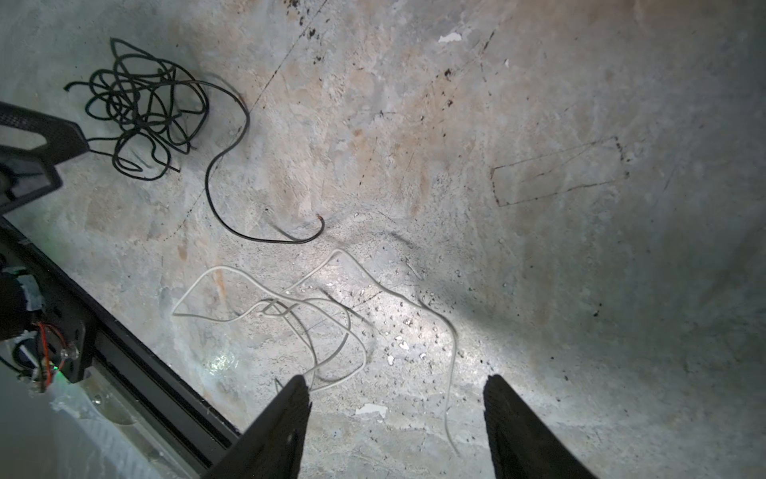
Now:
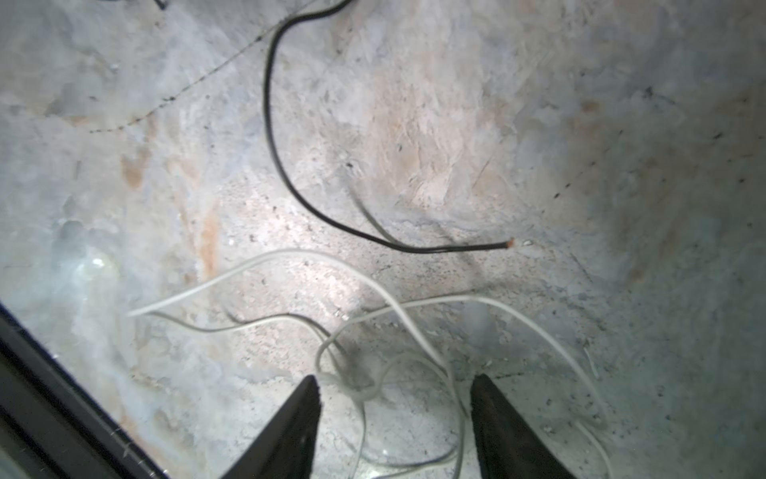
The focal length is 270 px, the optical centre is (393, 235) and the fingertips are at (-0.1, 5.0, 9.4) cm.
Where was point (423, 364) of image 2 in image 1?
[331, 306]
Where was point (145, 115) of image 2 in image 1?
[182, 222]
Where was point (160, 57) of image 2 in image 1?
[182, 193]
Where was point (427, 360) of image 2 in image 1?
[332, 302]
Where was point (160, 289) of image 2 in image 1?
[205, 309]
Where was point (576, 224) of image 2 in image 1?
[375, 194]
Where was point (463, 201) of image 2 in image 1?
[320, 205]
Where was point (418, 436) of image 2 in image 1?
[343, 352]
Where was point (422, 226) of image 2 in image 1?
[306, 226]
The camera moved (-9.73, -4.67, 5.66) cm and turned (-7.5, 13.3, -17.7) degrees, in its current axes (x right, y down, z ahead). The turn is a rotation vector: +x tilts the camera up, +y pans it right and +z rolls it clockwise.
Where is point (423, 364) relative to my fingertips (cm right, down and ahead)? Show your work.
In image 1: (331, 306)
Lens distortion: small
Without the rotation = (331, 306) rotated by (7.5, -13.3, 17.7) degrees = (248, 241)
Shift in x = 248 - 423 = -175 px
Pixels from centre = 248 - 393 = -145 px
Depth = (focal length * move right - pixels from centre * move ahead) / shift = (270 * (-9.73) - (-145) * 5.66) / (-175) = (-2627.1 - (-820.7)) / (-175) = -1806.4 / (-175) = 10.3 cm
Right of the camera: about 1.1 cm
Down from the camera: about 4.6 cm
From the fingertips = (right, down, depth) - fingertips = (1.1, 4.6, 10.3) - (-0.1, 5.0, 9.4) = (1.2, -0.4, 0.9) cm
If I closed now, would that point be between the fingertips? maybe
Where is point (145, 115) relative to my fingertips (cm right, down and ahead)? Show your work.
In image 1: (182, 222)
Lens distortion: small
Without the rotation = (182, 222) rotated by (7.5, -13.3, 17.7) degrees = (72, 84)
Shift in x = 72 - 145 = -73 px
Pixels from centre = 72 - 393 = -321 px
Depth = (focal length * move right - pixels from centre * move ahead) / shift = (270 * (-9.73) - (-321) * 5.66) / (-73) = (-2627.1 - (-1816.86)) / (-73) = -810.24 / (-73) = 11.1 cm
Right of the camera: about -10.3 cm
Down from the camera: about -4.7 cm
From the fingertips = (right, down, depth) - fingertips = (-10.3, -4.7, 11.1) - (-0.1, 5.0, 9.4) = (-10.2, -9.7, 1.7) cm
If I closed now, would that point be between the fingertips? no
